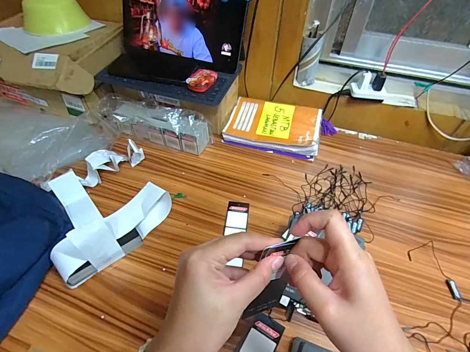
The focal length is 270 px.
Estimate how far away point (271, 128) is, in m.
0.603
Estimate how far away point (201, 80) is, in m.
0.527
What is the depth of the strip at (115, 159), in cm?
50.6
